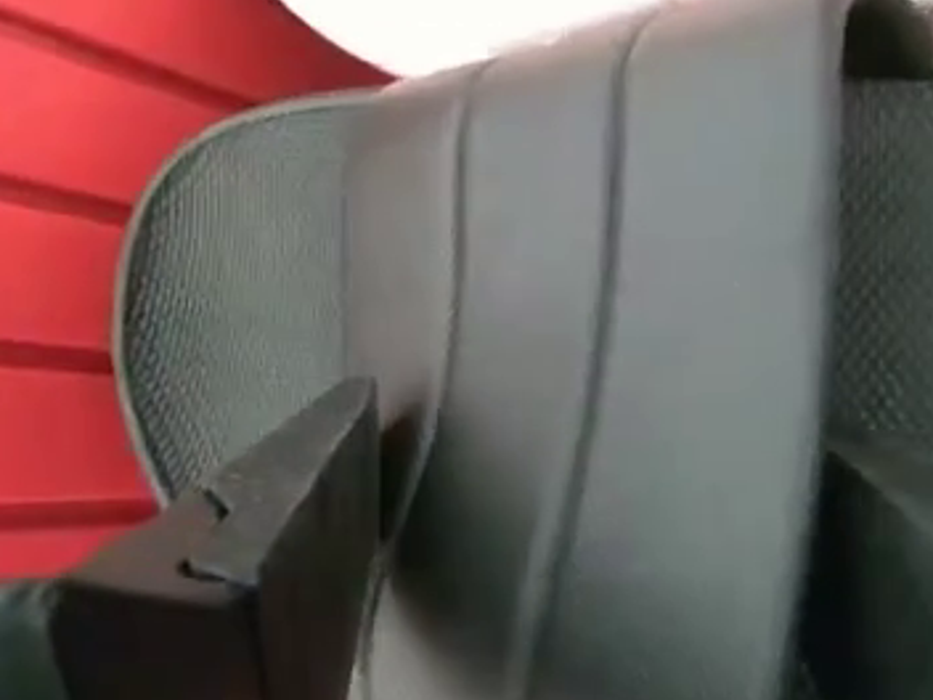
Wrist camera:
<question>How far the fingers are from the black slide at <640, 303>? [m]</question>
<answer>0.026 m</answer>
